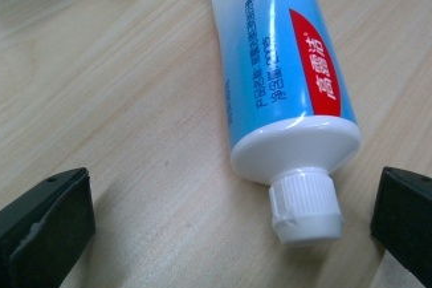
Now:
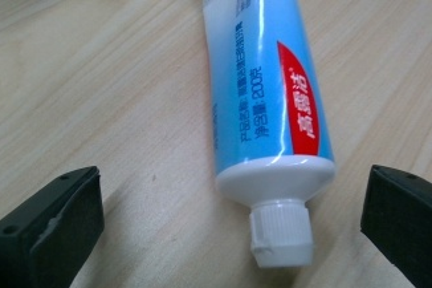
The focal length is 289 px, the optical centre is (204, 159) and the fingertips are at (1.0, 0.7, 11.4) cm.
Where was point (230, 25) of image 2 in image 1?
[239, 2]
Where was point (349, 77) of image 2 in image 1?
[365, 60]
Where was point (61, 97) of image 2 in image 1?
[73, 89]
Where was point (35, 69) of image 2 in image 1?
[48, 65]
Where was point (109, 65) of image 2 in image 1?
[120, 58]
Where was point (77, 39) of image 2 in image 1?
[89, 35]
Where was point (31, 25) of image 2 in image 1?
[45, 26]
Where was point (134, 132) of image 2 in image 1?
[145, 119]
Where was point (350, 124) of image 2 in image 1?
[370, 103]
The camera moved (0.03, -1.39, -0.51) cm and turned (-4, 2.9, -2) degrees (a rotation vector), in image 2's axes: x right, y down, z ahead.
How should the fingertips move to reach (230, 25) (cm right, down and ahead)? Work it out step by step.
Same point in image 1: (239, 2)
Lens distortion: small
Corrected for the turn = (239, 2) rotated by (4, -2.9, 2) degrees = (231, -23)
Disparity in y = -23 − 25 = -48 px
Pixels from centre = -23 − 159 = -182 px
Depth = (focal length × move down − pixels from centre × move ahead) / disparity = (289 × (-1.39) − (-182) × (-0.51)) / (-48) = (-401.71 − 92.82) / (-48) = -494.53 / (-48) = 10.3 cm
Right of the camera = (x − centre x) × depth / focal length = (230 − 204) × 10.3 / 289 = 0.9 cm
Down from the camera = (y − centre y) × depth / focal length = (25 − 159) × 10.3 / 289 = -4.8 cm
From the fingertips = (right, down, depth) − fingertips = (0.9, -4.8, 10.3) − (1.0, 0.7, 11.4) = (-0.1, -5.5, -1.1) cm
If I closed now, would that point be between the fingertips? no
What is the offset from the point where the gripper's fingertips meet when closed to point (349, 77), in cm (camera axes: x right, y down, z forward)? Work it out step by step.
Same point in image 1: (365, 60)
Lens distortion: small
Corrected for the turn = (365, 60) rotated by (4, -2.9, 2) degrees = (354, 45)
Disparity in y = 45 − 77 = -32 px
Pixels from centre = 45 − 159 = -114 px
Depth = (focal length × move down − pixels from centre × move ahead) / disparity = (289 × (-1.39) − (-114) × (-0.51)) / (-32) = (-401.71 − 58.14) / (-32) = -459.85 / (-32) = 14.4 cm
Right of the camera = (x − centre x) × depth / focal length = (349 − 204) × 14.4 / 289 = 7.2 cm
Down from the camera = (y − centre y) × depth / focal length = (77 − 159) × 14.4 / 289 = -4.1 cm
From the fingertips = (right, down, depth) − fingertips = (7.2, -4.1, 14.4) − (1.0, 0.7, 11.4) = (6.2, -4.8, 3.0) cm
If I closed now, would that point be between the fingertips? no
